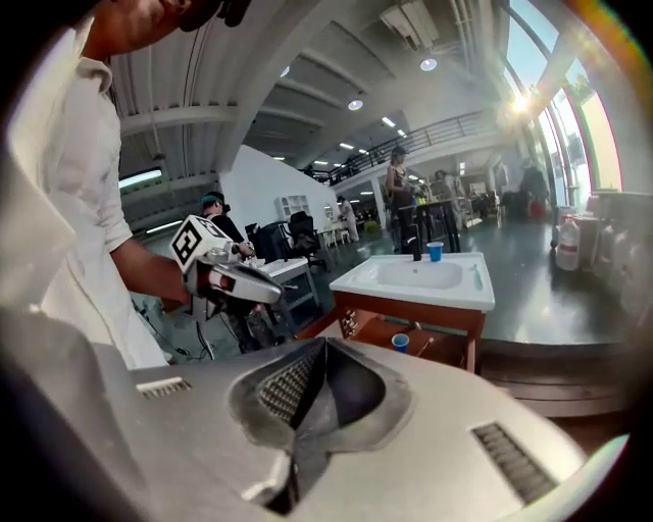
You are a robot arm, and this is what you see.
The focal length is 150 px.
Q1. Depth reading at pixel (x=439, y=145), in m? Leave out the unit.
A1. 3.66

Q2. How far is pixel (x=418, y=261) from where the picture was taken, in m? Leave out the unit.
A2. 0.69

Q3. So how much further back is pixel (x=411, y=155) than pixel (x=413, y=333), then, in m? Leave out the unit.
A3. 3.64

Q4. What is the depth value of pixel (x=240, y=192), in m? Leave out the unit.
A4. 3.07

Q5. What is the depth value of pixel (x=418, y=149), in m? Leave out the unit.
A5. 4.10

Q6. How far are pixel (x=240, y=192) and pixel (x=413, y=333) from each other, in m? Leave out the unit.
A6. 3.97

